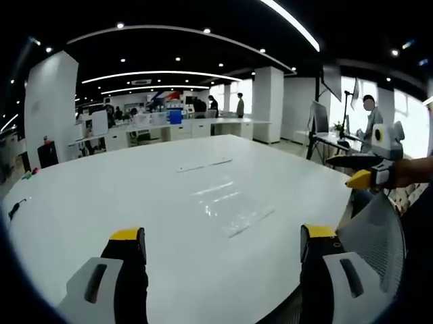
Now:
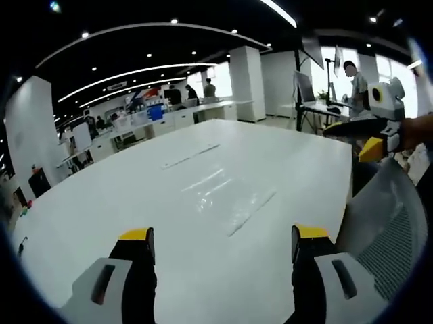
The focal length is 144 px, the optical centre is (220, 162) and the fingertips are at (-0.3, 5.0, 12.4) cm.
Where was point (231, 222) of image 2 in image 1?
[231, 227]
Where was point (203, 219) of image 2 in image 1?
[206, 223]
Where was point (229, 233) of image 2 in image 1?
[229, 236]
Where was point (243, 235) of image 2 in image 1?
[241, 242]
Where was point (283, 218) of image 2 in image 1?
[278, 234]
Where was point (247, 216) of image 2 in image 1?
[247, 225]
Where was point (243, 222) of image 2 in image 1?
[243, 229]
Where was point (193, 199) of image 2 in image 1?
[199, 204]
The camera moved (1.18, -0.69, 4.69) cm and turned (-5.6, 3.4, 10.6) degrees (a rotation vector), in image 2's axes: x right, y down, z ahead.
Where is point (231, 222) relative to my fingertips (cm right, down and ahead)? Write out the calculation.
Same point in image 1: (231, 227)
Lens distortion: too large to triangulate
Estimated depth ≈ 28.2 cm
Right of the camera ≈ 2.2 cm
Down from the camera ≈ 12.6 cm
Offset = (right, down, depth) − fingertips = (2.2, 12.6, 28.2) − (-0.3, 5.0, 12.4) = (2.5, 7.6, 15.8) cm
Between the fingers? no
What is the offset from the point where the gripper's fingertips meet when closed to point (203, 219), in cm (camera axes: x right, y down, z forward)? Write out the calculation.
Same point in image 1: (206, 223)
Lens distortion: small
With the camera's turn undone = (206, 223) rotated by (5.6, -3.4, -10.6) degrees = (208, 210)
Parallax in y = 210 − 219 = -9 px, too small to triangulate
Estimated depth ≈ 29.8 cm
Right of the camera ≈ -3.7 cm
Down from the camera ≈ 12.6 cm
Offset = (right, down, depth) − fingertips = (-3.7, 12.6, 29.8) − (-0.3, 5.0, 12.4) = (-3.4, 7.6, 17.4) cm
Between the fingers? no
